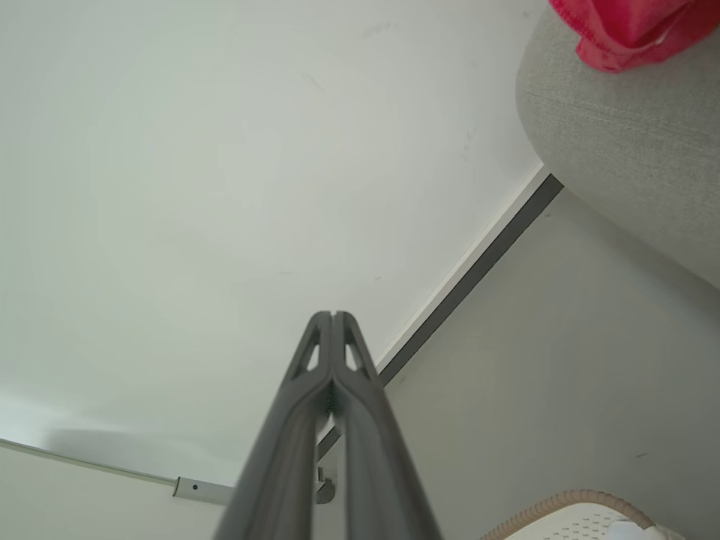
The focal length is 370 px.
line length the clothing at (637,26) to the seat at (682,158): 102mm.
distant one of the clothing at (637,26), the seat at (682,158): The seat.
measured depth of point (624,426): 455mm.
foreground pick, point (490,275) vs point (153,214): Point (153,214).
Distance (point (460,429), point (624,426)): 280mm.
